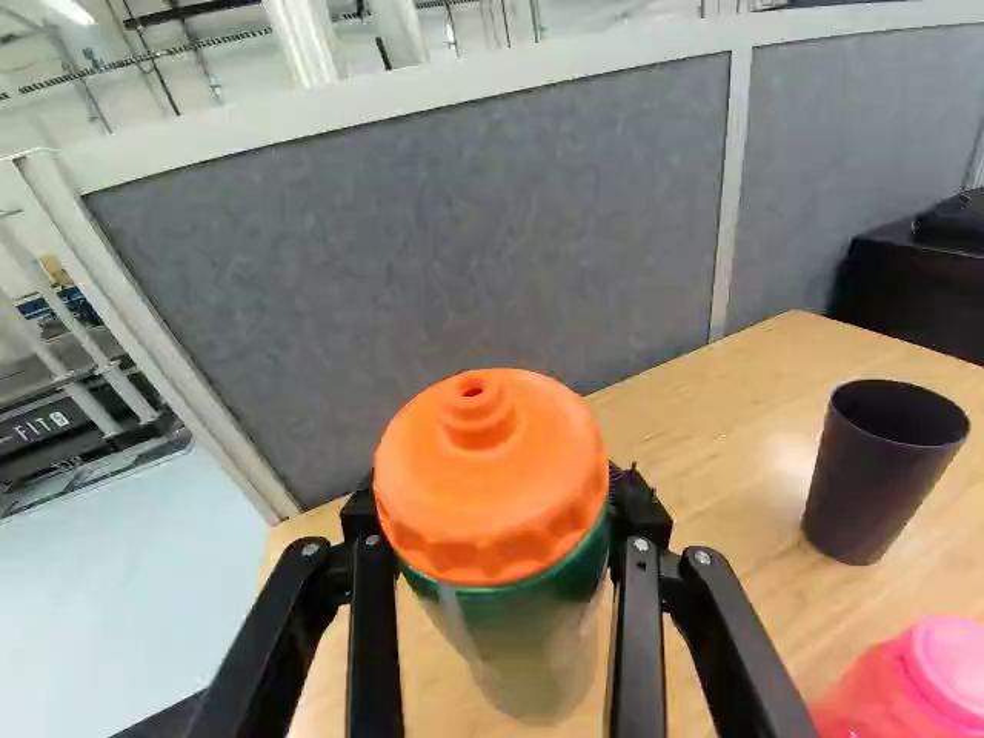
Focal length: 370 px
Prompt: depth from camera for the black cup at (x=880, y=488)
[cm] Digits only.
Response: 28.8

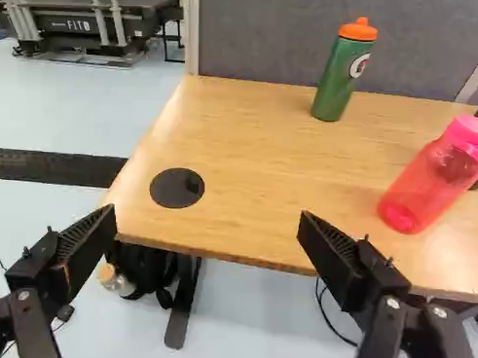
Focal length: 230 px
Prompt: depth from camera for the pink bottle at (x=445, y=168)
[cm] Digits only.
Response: 27.1

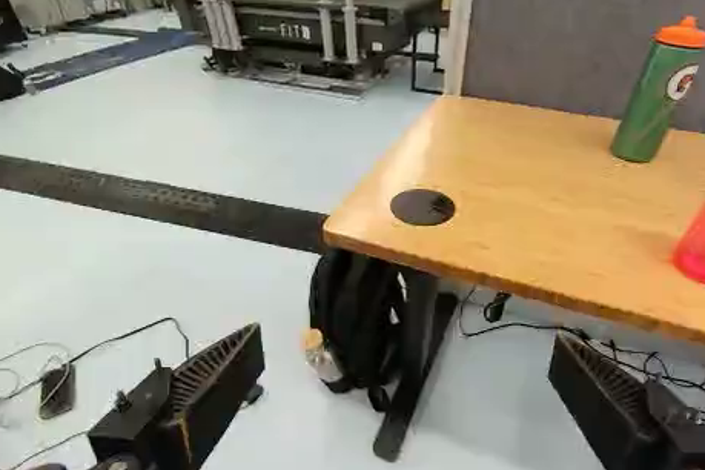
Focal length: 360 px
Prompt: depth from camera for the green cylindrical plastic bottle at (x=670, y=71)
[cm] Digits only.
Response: 55.8

